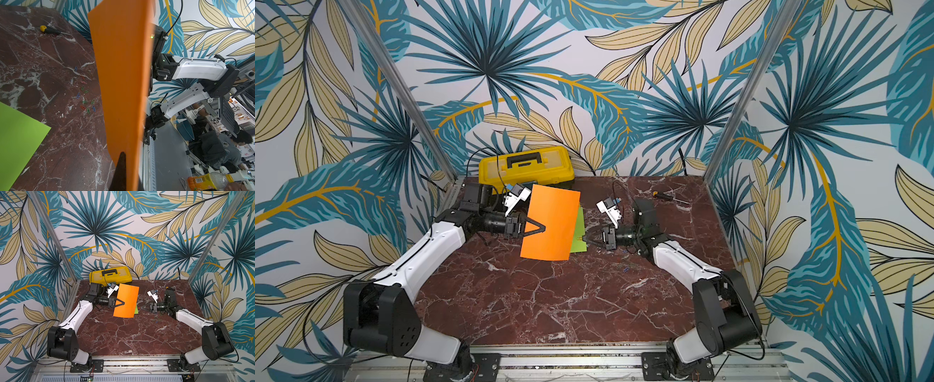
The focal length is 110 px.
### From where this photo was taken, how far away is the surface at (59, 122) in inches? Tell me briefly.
Somewhere near 12.4 inches.

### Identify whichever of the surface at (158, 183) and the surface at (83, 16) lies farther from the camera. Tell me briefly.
The surface at (83, 16) lies farther out.

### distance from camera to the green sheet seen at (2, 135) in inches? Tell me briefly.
Depth: 8.8 inches.

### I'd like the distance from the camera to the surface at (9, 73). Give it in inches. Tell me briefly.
Looks like 11.4 inches.

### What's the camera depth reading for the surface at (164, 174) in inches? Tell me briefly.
Close to 20.6 inches.

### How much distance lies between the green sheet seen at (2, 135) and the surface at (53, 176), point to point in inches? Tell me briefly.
I'd say 5.4 inches.

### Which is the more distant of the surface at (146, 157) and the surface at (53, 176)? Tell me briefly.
The surface at (146, 157) is deeper.

